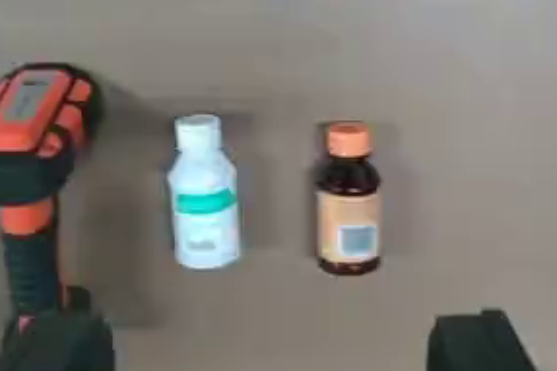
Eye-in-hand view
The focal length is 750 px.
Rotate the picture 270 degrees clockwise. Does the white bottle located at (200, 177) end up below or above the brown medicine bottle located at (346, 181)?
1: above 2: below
2

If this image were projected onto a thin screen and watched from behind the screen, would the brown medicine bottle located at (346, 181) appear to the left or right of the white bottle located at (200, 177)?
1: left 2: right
1

